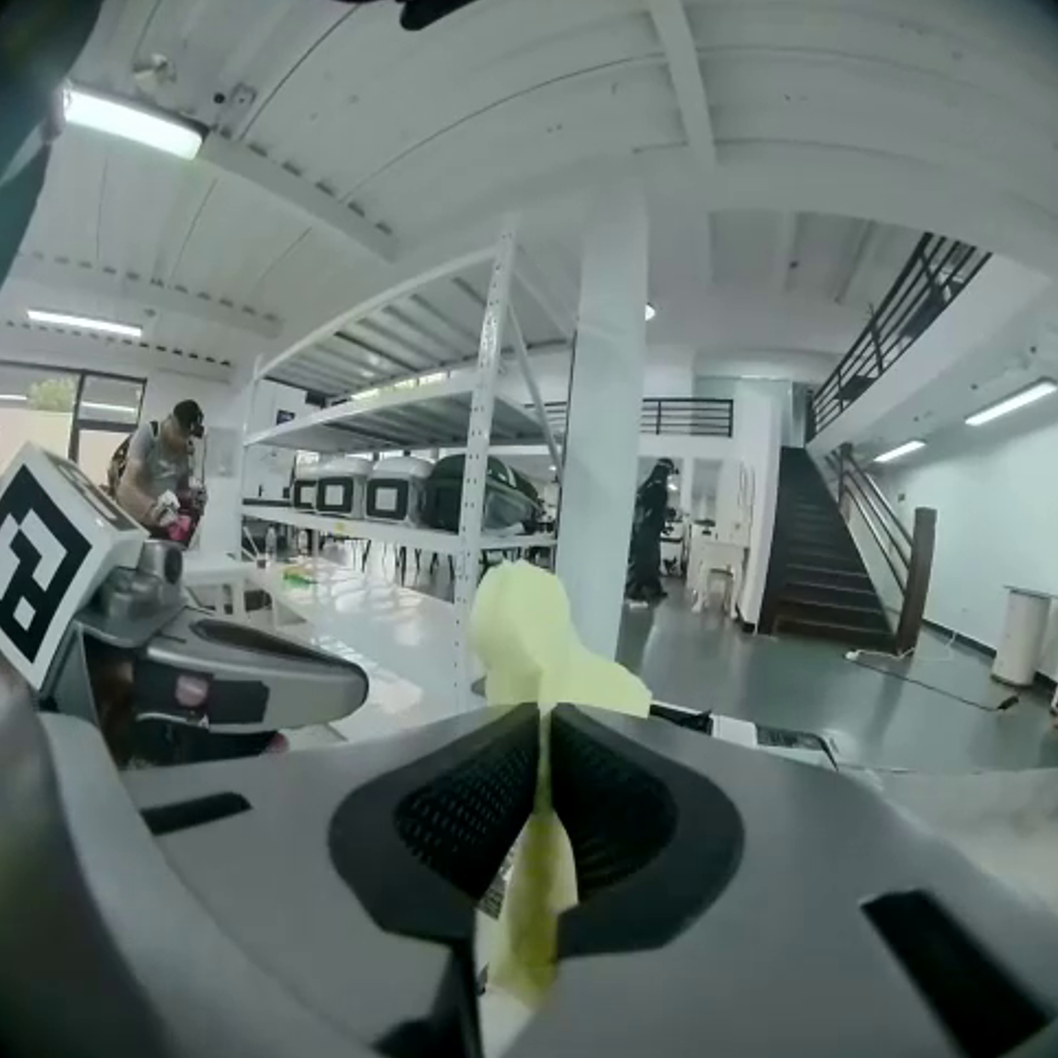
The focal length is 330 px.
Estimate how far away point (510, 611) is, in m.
0.131
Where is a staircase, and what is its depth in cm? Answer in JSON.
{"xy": [824, 593], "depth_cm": 278.5}
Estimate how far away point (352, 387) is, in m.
1.814
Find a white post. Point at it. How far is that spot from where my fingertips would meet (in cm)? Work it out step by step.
Where the fingertips would meet: pixel (531, 700), depth: about 10.7 cm
White post: pixel (609, 367), depth: about 111.1 cm
Ahead = object depth - fingertip depth = 111.1 - 10.7 = 100.4 cm
Right of the fingertips: about 21.5 cm
Down from the fingertips: about -70.0 cm
Straight-line distance = sqrt(ahead^2 + right^2 + down^2) = sqrt(100.4^2 + 21.5^2 + (-70.0)^2) = 124.3 cm
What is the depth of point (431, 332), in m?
1.235
